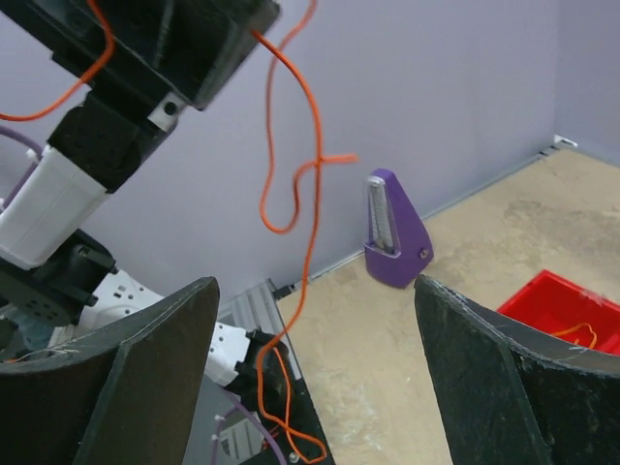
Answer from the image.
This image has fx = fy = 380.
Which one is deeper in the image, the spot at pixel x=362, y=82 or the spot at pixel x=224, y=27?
the spot at pixel x=362, y=82
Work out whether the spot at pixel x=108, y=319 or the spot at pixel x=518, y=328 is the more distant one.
the spot at pixel x=108, y=319
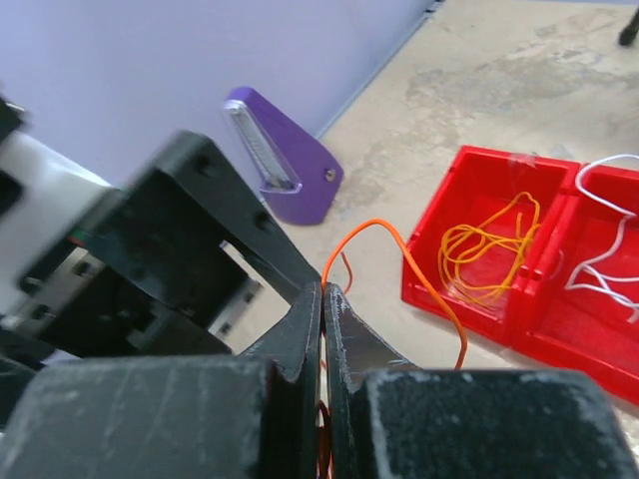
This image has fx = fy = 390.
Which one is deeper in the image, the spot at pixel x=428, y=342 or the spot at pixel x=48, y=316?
the spot at pixel x=428, y=342
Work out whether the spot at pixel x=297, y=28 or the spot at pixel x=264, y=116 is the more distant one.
the spot at pixel x=297, y=28
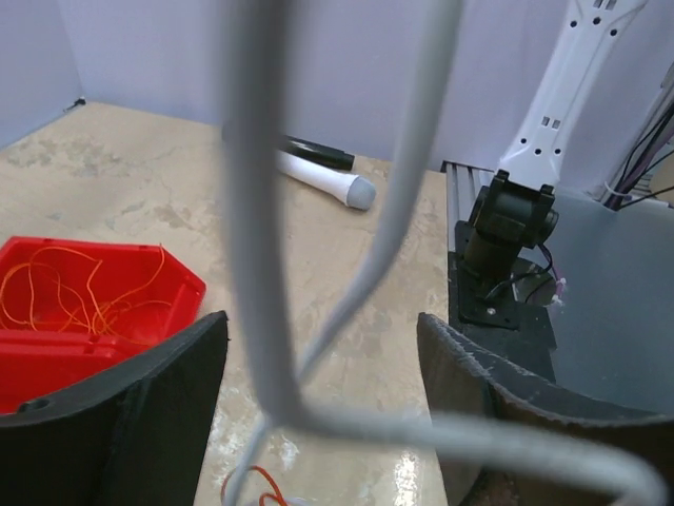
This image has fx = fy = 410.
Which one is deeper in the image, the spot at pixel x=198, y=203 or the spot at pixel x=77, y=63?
the spot at pixel x=77, y=63
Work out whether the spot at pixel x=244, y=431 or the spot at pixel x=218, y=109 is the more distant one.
the spot at pixel x=218, y=109
